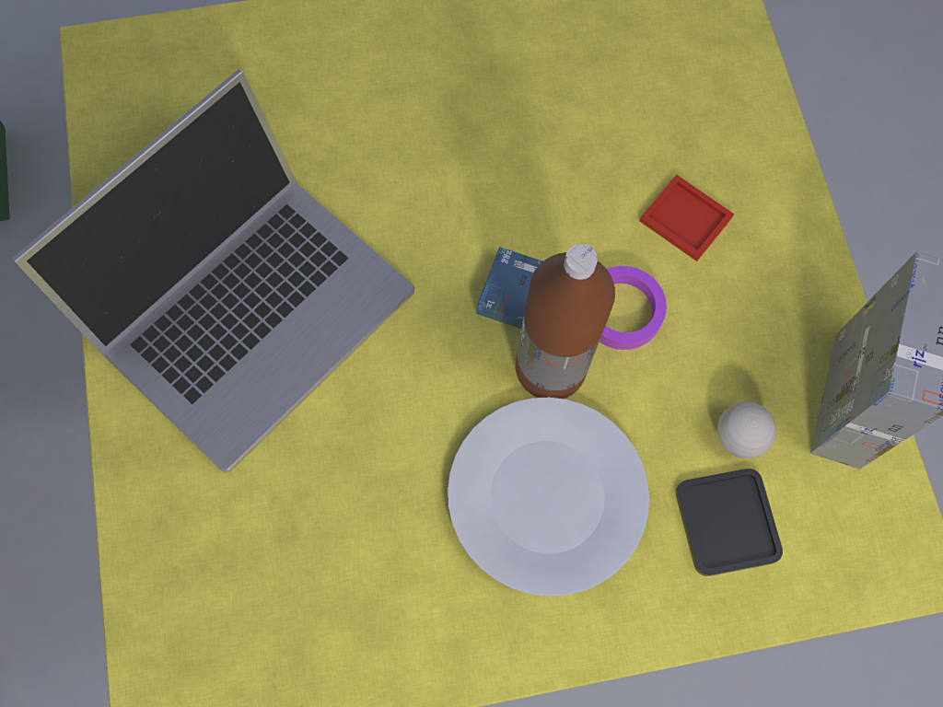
**nearer the camera? the spot at (541, 340) or the spot at (3, 28)**
The spot at (541, 340).

**nearer the camera? the spot at (868, 287) or the laptop at pixel (215, 276)**
The laptop at pixel (215, 276).

**nearer the camera? the spot at (53, 204) or the tray at pixel (686, 217)**
The tray at pixel (686, 217).

